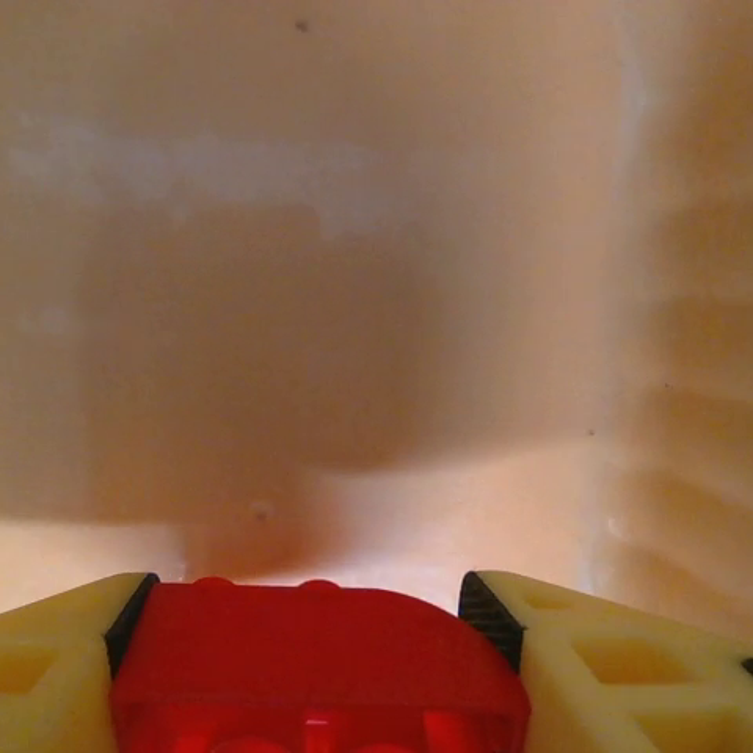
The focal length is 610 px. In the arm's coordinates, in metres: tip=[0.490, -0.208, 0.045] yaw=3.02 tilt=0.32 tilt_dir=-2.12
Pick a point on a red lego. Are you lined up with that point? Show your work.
Red lego: at (319, 683)
Where the gripper would land: (312, 601)
Offset right in the picture: about -0.003 m
Offset up in the picture: about 0.006 m (measured in the arm's xy plane; from this camera angle, the point appears below the landing spot)
Picture right, in the arm's axes = (cos(yaw), sin(yaw)) = (cos(3.02), sin(3.02)) = (-0.993, 0.121)
Picture up, in the arm's axes = (-sin(yaw), cos(yaw)) = (-0.121, -0.993)
Move = offset right * picture right + offset up * picture up = -0.003 * (-0.993, 0.121) + 0.006 * (-0.121, -0.993) = (0.002, -0.006) m
Target = tip + move = (0.490, -0.208) + (0.002, -0.006) = (0.492, -0.214) m
Distance to move = sqrt(0.002^2 + (-0.006)^2) = 0.006 m
Lined up (within 0.02 m)? 0.006 < 0.02, so yes
